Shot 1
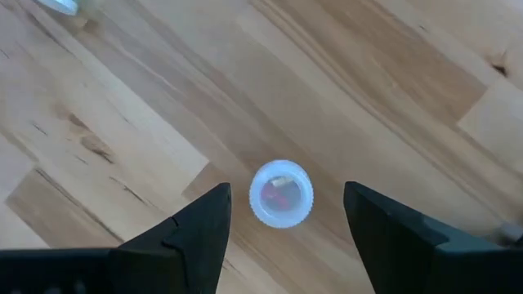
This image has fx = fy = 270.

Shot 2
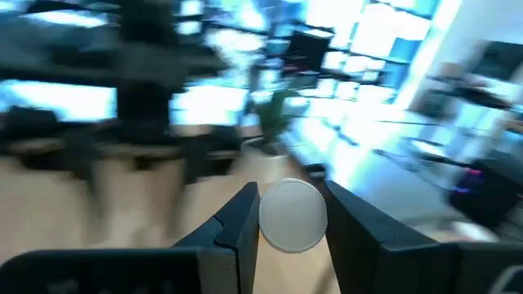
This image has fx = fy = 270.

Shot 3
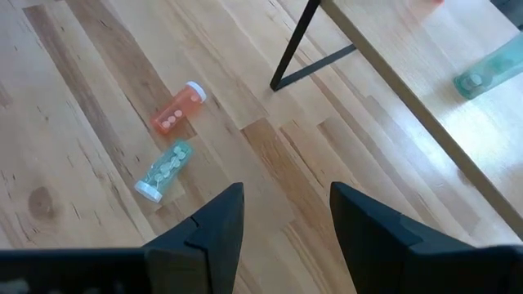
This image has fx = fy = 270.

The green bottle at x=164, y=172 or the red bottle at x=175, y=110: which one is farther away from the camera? red bottle
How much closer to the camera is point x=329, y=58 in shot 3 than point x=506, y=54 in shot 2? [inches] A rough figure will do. 103
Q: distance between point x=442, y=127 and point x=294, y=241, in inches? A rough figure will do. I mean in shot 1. 5
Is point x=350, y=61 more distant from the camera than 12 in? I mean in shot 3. yes
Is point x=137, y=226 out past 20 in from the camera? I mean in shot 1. no
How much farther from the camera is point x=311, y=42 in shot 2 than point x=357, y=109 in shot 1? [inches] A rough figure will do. 110
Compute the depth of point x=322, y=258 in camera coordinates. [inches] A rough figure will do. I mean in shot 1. 7
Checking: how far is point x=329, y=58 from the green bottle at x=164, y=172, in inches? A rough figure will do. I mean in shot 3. 11
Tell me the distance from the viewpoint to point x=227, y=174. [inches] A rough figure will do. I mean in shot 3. 11
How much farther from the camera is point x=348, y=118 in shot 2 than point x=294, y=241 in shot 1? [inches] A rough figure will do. 144
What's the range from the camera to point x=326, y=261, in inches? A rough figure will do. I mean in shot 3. 11
